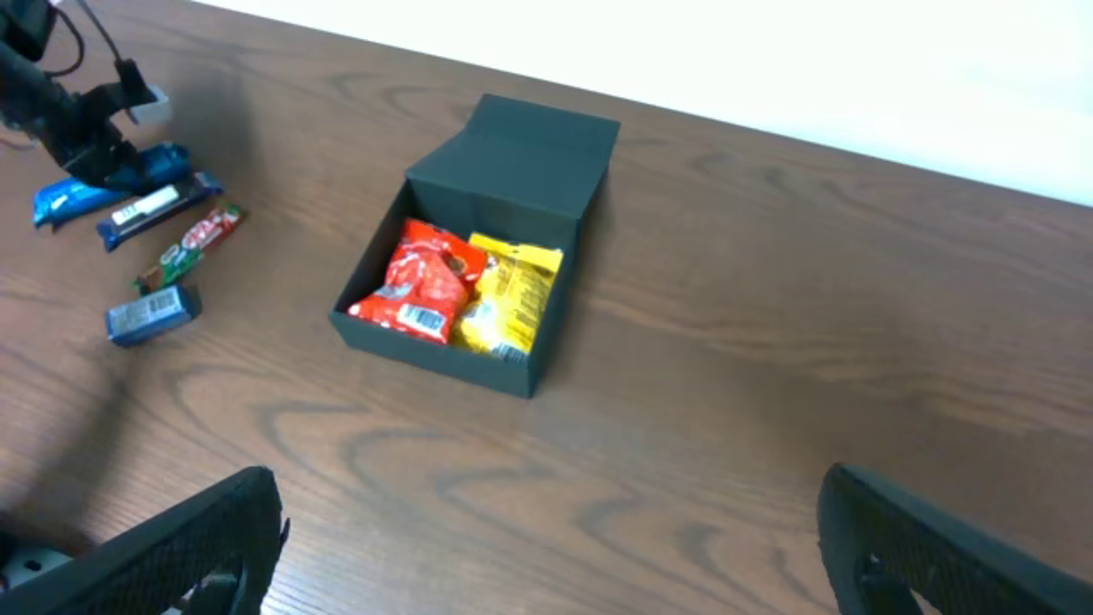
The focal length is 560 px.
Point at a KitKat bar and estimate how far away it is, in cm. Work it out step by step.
Position in the image: (210, 231)
Edge pixels: (148, 293), (234, 205)
Apparent size = sqrt((234 - 148)^2 + (293 - 205)^2) = 123 px
Actual size: about 13.7 cm
Distance = focal length * actual size / apparent size = 560 * 13.7 / 123 = 62.4 cm
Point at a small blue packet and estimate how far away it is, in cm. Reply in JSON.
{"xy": [142, 318], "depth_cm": 57.4}
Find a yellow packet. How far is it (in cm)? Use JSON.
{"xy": [499, 322], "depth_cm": 55.3}
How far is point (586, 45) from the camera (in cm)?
75.3
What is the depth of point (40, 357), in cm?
57.4
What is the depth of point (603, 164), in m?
0.706
